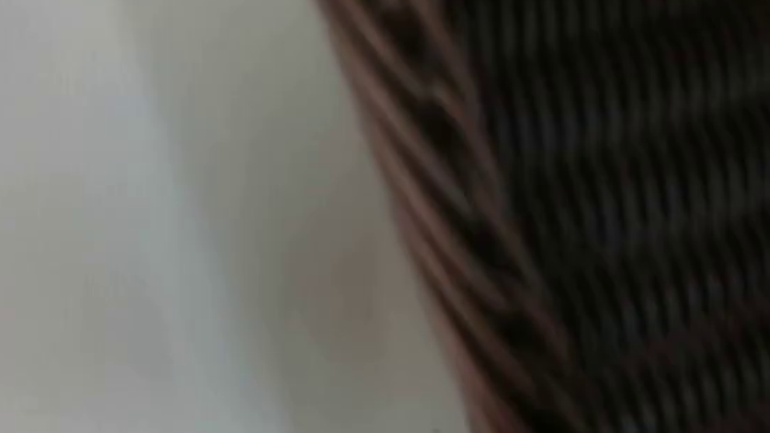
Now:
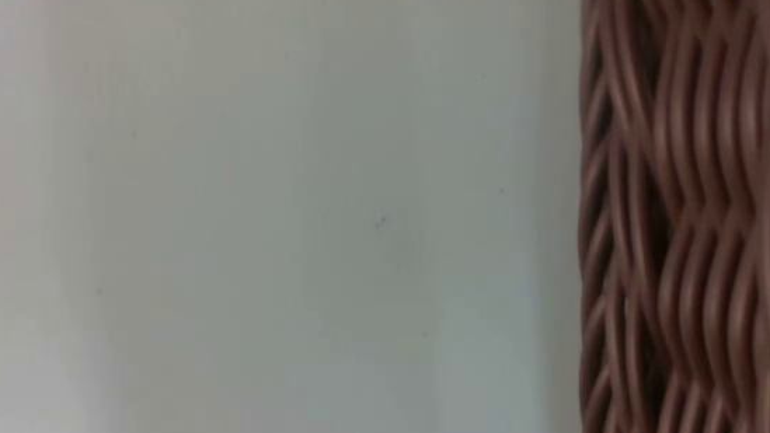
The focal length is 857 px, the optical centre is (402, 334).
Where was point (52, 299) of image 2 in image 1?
out of view
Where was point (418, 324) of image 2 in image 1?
out of view
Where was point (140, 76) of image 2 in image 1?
out of view
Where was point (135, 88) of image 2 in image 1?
out of view
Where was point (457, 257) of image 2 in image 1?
out of view
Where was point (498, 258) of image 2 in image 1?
out of view
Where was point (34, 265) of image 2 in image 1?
out of view
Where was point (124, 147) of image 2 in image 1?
out of view
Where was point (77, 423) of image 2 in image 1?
out of view
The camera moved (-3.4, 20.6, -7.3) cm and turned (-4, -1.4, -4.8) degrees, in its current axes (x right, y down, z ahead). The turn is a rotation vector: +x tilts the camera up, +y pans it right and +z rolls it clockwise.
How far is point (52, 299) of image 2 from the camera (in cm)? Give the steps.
Same point in image 1: out of view, so can't triangulate
Depth by eye ≈ 22.5 cm
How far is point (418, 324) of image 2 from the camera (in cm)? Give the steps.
Same point in image 1: out of view, so can't triangulate
Depth by eye ≈ 26.1 cm
